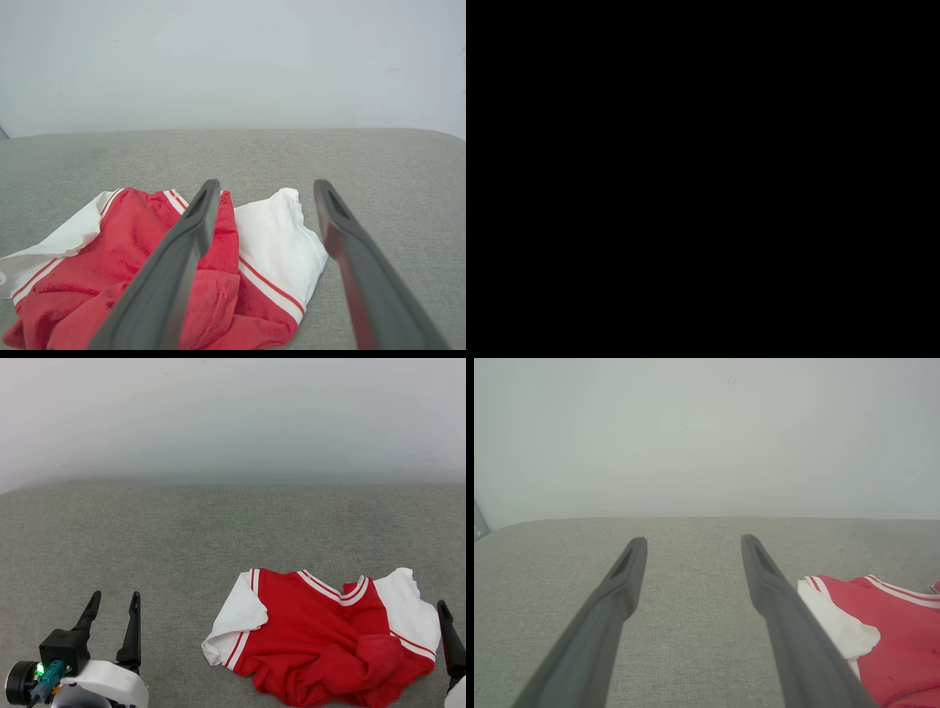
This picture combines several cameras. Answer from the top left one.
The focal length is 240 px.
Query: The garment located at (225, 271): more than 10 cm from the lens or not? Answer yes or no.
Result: Yes
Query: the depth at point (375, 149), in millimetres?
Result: 373
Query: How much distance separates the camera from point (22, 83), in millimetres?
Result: 709
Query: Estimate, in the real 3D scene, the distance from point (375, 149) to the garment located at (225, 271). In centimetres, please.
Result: 32.0
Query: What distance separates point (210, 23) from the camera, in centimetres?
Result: 52.1
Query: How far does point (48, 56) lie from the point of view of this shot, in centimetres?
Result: 64.4
